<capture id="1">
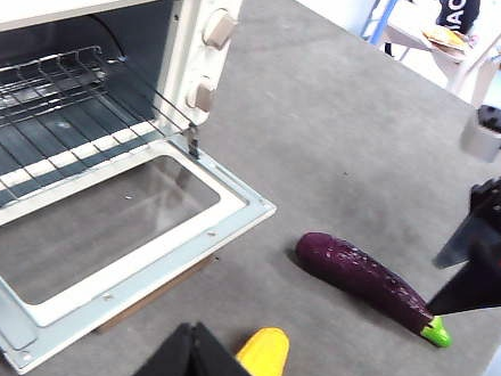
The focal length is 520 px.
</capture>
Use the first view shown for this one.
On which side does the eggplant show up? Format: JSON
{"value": "right"}

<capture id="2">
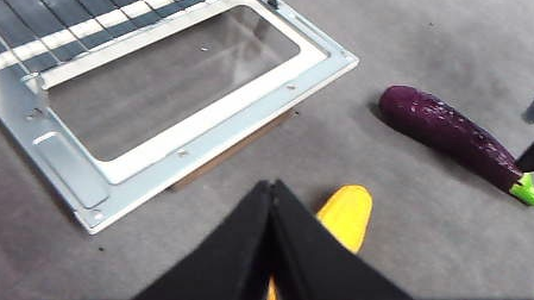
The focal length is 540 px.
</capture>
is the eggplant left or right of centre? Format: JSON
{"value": "right"}

